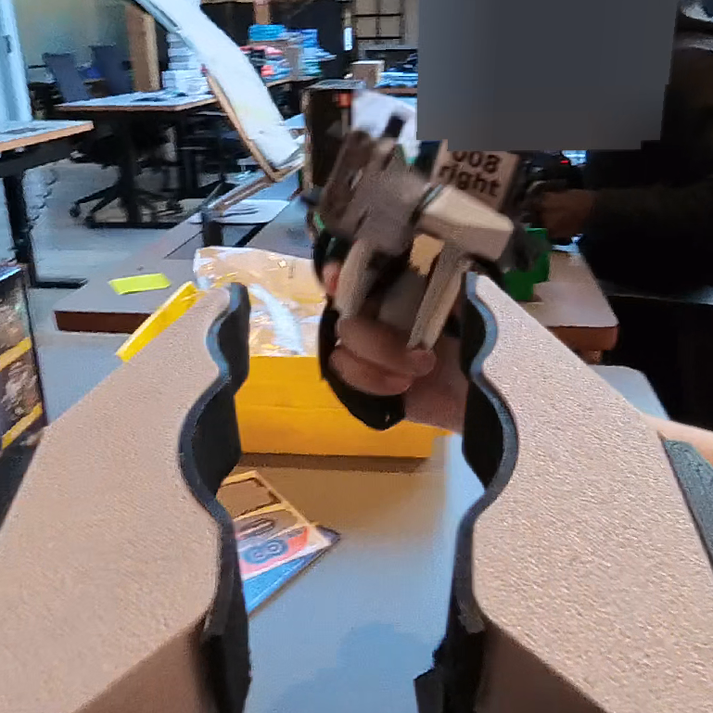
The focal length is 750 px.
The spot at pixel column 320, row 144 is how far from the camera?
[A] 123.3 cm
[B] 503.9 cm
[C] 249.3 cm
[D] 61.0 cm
[A] 123.3 cm
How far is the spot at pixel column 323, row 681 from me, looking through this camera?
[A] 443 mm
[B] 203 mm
[A] 443 mm
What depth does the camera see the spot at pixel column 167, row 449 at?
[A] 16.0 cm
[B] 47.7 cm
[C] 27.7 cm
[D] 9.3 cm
[D] 9.3 cm
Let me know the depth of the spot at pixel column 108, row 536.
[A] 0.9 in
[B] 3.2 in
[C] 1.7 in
[B] 3.2 in
